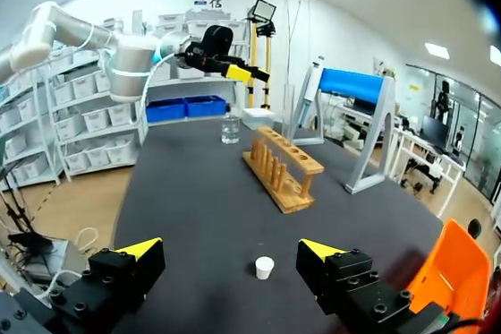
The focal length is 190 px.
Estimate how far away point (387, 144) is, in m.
0.346
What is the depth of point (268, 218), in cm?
31.4
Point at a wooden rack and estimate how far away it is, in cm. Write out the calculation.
Location: (291, 194)
Opposite edges: (266, 190), (298, 148)
Size in pixels = sqrt((298 - 266)**2 + (190 - 148)**2) = 53 px
Actual size ~ 10.6 cm
Depth = focal length * actual size / size in pixels = 190 * 10.6 / 53 = 38.0 cm
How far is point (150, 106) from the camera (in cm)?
202.7
